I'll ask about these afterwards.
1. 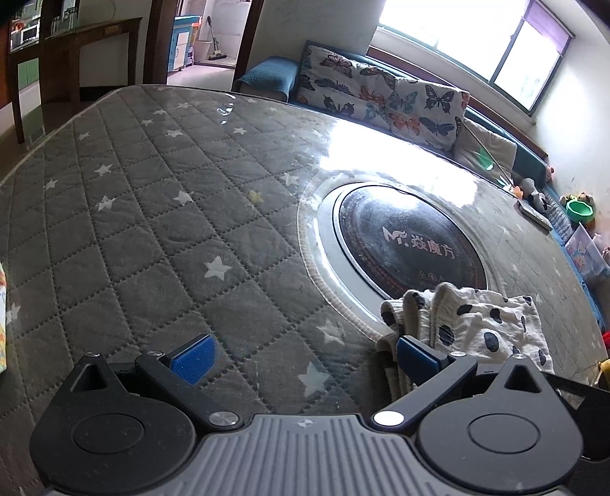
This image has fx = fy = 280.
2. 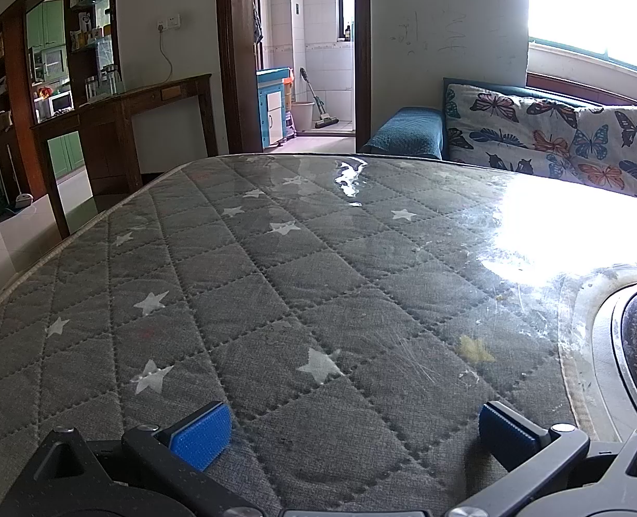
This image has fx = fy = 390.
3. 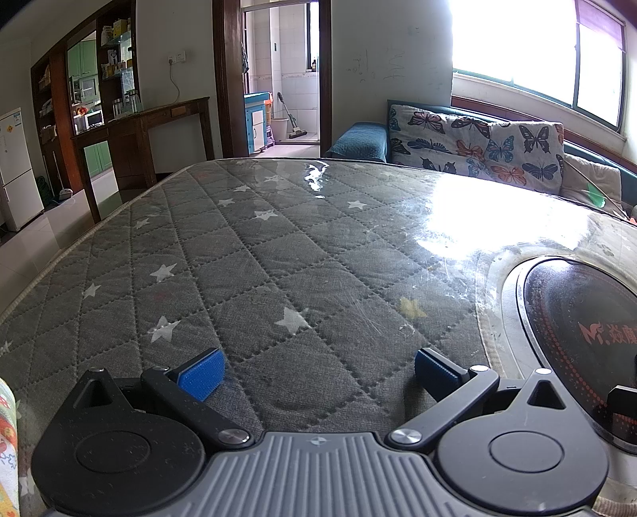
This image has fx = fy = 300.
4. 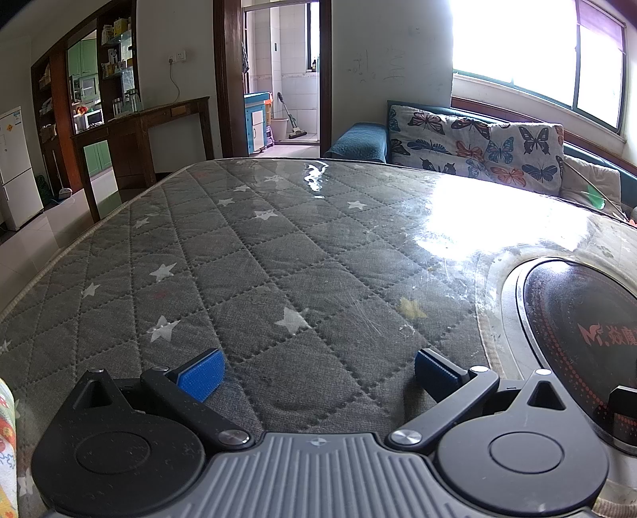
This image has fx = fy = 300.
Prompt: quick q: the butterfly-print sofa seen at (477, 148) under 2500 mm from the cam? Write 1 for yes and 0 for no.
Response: 1

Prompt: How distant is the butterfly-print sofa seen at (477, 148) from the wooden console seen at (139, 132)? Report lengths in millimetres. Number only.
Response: 1899

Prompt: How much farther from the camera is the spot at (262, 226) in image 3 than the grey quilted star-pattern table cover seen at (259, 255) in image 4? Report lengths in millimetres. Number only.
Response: 39

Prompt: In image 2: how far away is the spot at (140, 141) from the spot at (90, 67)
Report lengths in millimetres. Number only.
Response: 1121

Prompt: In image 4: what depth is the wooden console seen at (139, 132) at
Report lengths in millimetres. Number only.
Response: 1286

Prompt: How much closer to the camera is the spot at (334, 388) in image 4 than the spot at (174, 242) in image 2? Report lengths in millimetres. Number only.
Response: 157

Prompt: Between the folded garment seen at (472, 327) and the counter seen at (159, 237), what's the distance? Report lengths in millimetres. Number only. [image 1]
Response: 275

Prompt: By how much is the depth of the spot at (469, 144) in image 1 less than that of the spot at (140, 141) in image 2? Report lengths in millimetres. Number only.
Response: 603

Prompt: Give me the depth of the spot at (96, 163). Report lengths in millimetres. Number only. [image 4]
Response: 2748

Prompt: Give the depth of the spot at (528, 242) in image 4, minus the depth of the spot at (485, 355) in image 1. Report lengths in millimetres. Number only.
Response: 68

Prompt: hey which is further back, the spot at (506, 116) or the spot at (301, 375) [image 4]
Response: spot at (506, 116)

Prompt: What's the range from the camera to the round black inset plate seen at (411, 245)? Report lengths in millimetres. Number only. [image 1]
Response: 314

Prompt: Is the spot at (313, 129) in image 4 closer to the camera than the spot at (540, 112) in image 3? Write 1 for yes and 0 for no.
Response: 0

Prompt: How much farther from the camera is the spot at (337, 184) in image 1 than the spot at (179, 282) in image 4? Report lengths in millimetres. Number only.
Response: 144

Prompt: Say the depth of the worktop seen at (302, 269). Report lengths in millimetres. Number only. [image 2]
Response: 244

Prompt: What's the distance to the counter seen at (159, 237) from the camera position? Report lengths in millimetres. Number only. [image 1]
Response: 216

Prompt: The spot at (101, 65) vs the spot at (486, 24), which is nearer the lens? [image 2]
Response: spot at (486, 24)

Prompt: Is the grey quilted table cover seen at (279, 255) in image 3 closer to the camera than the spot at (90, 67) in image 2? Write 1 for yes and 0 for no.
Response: 1

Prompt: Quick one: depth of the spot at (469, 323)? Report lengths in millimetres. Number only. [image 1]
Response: 205

